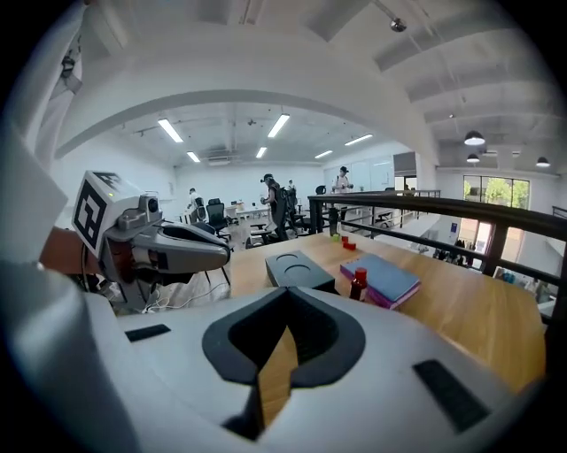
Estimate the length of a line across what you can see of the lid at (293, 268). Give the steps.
Real size ≈ 20.4 cm
Endpoints: (266, 266), (328, 272)
Size in the image = √((328 - 266)² + (272 - 266)²) = 62 px
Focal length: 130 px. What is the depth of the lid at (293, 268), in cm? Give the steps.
Distance from the camera = focal length × real size / size in the image = 130 × 20.4 / 62 = 42.8 cm
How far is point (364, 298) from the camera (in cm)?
32.5
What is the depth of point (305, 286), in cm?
32.7
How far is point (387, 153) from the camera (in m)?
3.863
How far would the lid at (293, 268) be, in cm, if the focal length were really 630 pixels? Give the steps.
Distance from the camera = focal length × real size / size in the image = 630 × 20.4 / 62 = 207.3 cm
